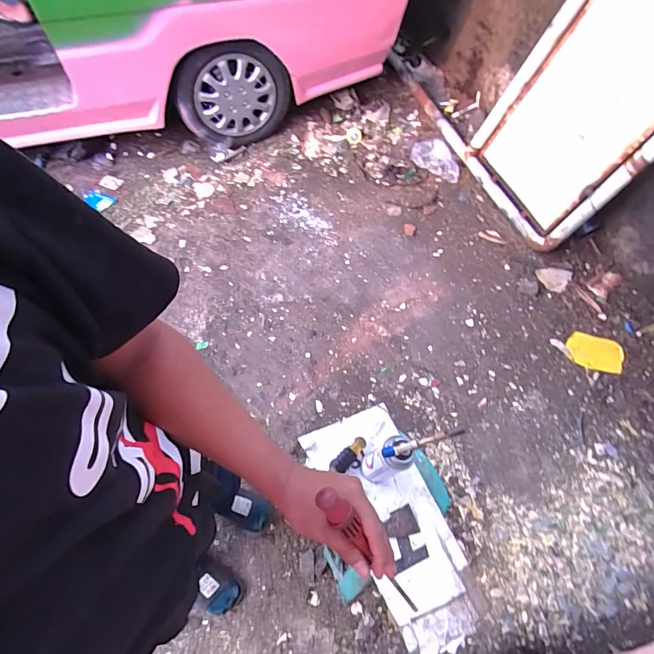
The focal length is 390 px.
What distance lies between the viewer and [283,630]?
1074 millimetres

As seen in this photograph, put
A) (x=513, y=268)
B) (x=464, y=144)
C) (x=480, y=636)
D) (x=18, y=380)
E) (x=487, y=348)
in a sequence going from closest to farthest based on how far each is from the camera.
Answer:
(x=18, y=380) < (x=480, y=636) < (x=487, y=348) < (x=513, y=268) < (x=464, y=144)

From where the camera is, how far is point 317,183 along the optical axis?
1.87 m

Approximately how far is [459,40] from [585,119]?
0.88 metres

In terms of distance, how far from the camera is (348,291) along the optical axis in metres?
1.59

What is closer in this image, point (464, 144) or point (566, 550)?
point (566, 550)

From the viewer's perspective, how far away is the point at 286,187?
5.953 feet

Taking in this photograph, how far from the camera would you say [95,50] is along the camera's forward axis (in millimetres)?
1432

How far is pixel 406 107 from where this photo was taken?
80.29 inches

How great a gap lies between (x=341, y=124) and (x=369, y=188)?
1.576 ft

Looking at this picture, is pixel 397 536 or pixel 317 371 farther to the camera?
pixel 317 371

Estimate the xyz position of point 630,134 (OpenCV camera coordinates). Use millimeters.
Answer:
(1245, -790, 1601)

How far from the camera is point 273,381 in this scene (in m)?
1.45

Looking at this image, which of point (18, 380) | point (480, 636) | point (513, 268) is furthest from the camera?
point (513, 268)

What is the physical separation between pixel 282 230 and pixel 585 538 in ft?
5.07

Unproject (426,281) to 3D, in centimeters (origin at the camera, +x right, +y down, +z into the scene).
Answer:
(41.0, -18.5, 160.7)

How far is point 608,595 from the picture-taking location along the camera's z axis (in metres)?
1.12

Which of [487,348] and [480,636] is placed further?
[487,348]

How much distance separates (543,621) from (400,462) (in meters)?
0.83

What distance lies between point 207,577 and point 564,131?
2.13 meters

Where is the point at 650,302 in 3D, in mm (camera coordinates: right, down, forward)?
(1313, -100, 1585)

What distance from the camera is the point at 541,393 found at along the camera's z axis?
139.4 cm

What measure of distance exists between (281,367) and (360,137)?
129.2cm
